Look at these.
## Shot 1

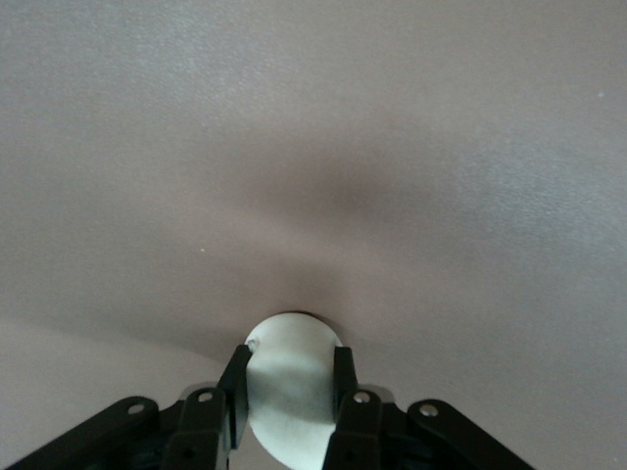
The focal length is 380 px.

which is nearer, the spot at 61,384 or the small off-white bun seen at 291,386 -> the small off-white bun seen at 291,386
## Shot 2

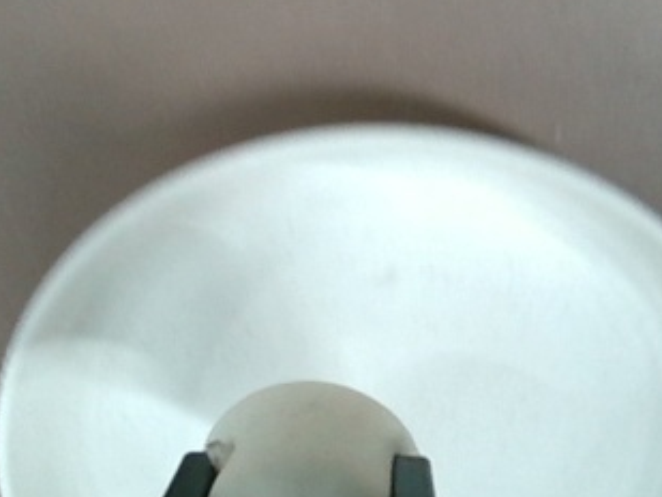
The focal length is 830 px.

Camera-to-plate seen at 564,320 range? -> 8.4 inches
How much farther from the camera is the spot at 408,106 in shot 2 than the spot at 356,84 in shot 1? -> 2.4 inches
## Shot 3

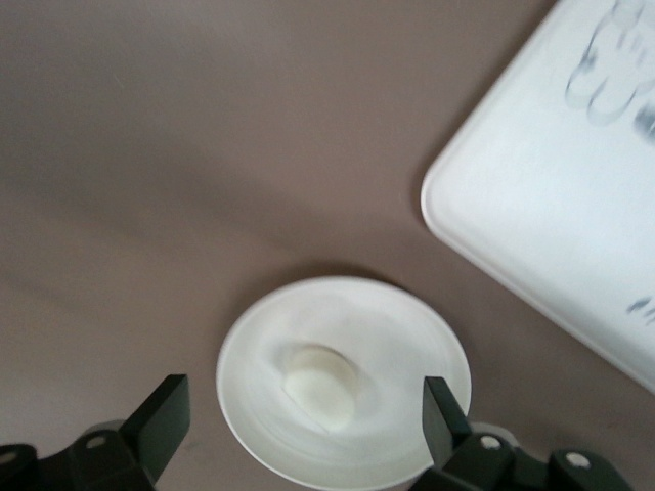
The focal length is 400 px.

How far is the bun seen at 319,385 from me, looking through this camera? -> 13.1 inches
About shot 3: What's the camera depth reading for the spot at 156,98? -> 10.7 inches
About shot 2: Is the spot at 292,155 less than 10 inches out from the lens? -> yep
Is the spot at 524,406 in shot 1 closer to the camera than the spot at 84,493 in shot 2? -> yep
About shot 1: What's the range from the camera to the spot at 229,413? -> 4.9 inches
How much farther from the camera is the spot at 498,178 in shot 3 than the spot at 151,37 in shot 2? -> 3.1 inches
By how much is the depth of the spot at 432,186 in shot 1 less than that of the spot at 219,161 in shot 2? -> 1.8 inches
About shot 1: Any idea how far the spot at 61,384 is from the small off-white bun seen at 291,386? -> 4.6 inches
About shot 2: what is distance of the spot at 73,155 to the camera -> 8.1 inches
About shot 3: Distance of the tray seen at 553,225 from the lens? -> 11.0 inches
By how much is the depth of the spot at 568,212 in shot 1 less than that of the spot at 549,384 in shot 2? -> 2.8 inches
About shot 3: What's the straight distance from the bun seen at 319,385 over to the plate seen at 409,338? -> 3.4 inches
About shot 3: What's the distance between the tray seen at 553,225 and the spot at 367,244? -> 5.2 inches
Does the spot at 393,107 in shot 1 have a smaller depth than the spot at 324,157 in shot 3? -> yep
